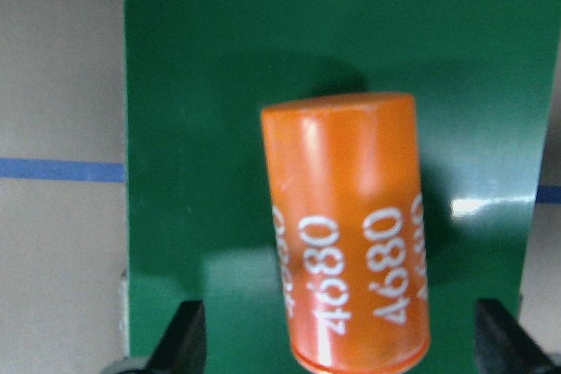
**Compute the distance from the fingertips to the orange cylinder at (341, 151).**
~7.1 centimeters

